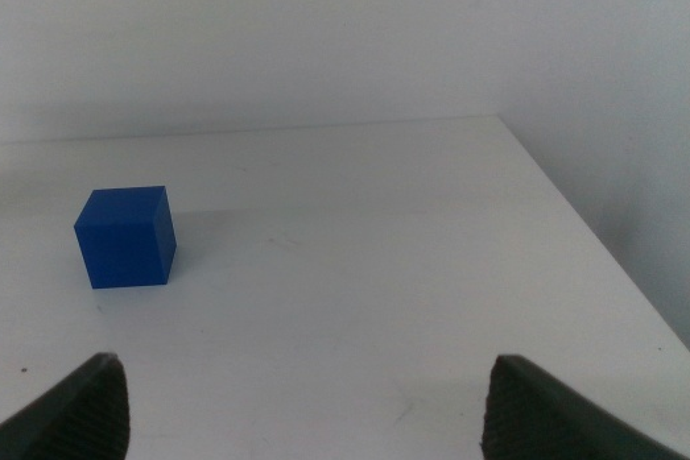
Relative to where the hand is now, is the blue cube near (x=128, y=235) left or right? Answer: The blue cube near (x=128, y=235)? left.
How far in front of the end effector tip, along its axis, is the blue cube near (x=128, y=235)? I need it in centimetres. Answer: Something like 25.8 centimetres.
